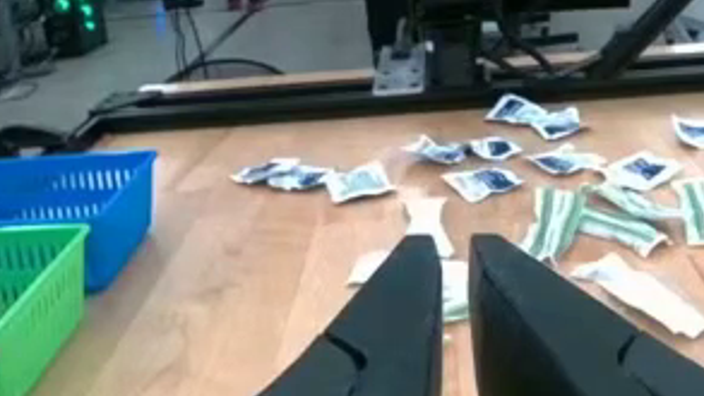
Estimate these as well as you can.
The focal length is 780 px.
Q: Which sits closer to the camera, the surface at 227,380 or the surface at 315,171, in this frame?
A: the surface at 227,380
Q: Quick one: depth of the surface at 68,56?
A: 4.055 m
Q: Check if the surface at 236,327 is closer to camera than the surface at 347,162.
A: yes
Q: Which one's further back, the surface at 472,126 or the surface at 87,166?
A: the surface at 472,126
